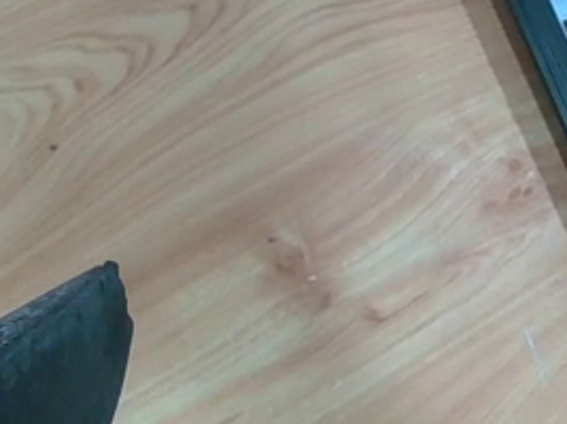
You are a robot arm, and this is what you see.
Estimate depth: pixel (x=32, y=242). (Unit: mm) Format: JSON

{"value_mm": 318}

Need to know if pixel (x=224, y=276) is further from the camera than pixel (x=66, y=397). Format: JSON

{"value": true}

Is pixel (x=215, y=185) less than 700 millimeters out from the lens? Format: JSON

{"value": true}

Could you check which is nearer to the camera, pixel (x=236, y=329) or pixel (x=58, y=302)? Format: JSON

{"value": "pixel (x=58, y=302)"}

